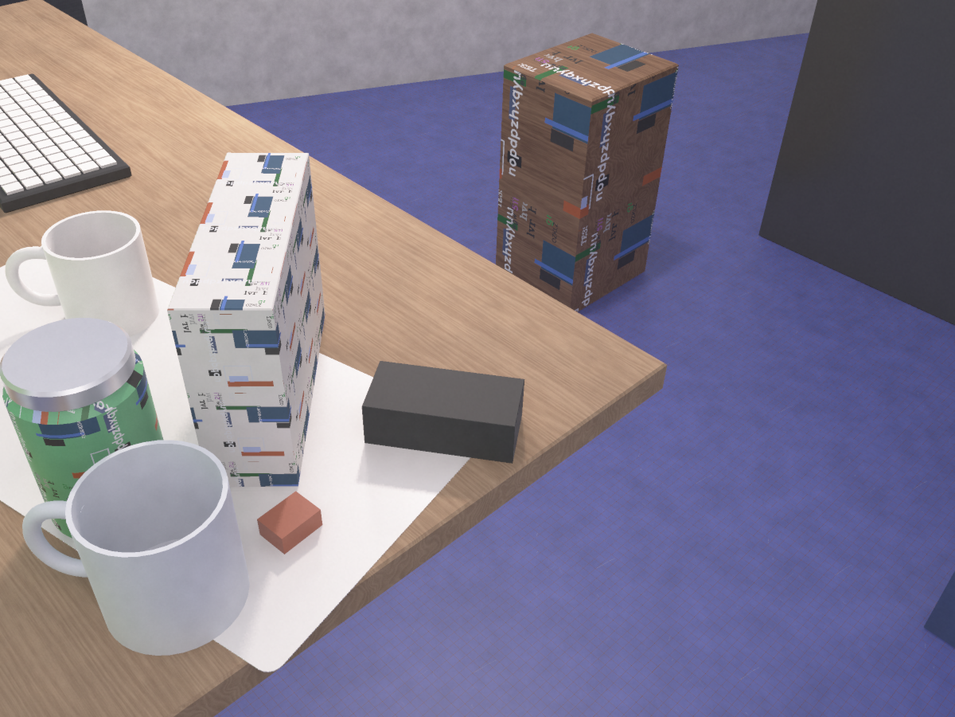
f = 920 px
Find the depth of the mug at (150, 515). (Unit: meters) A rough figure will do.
0.57 metres.
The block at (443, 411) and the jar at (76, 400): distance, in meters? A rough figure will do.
0.24 metres.
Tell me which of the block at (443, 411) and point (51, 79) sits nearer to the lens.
The block at (443, 411).
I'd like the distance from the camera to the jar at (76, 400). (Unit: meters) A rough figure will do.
0.52 metres.
